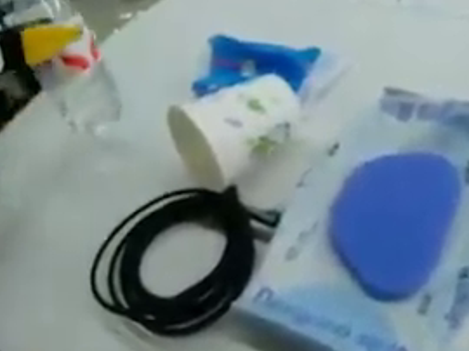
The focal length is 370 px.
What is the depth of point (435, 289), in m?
0.18
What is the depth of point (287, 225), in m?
0.22
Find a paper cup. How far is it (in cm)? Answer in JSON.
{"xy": [224, 132], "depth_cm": 23.4}
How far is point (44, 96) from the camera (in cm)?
52.9
